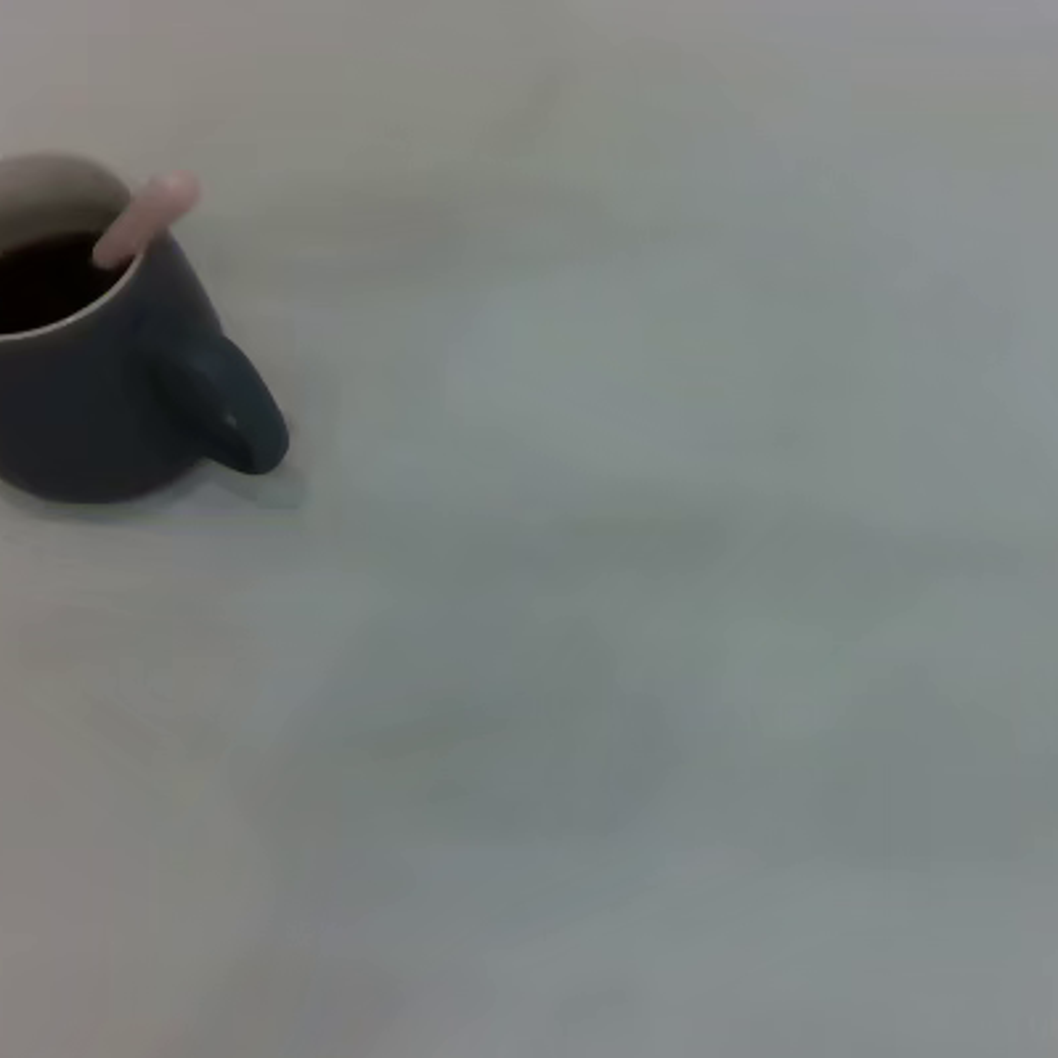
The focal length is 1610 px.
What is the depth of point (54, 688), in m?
0.540
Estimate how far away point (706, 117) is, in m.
0.671
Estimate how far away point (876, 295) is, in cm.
62.6
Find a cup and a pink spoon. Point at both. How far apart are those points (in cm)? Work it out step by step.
Cup: pixel (94, 404), depth: about 52.5 cm
Pink spoon: pixel (165, 197), depth: about 50.8 cm
Difference across the image: about 6.8 cm
Depth difference = 52.5 - 50.8 = 1.7 cm
Total distance = sqrt(difference across the image^2 + depth difference^2) = sqrt(6.8^2 + 1.7^2) = 7.0 cm
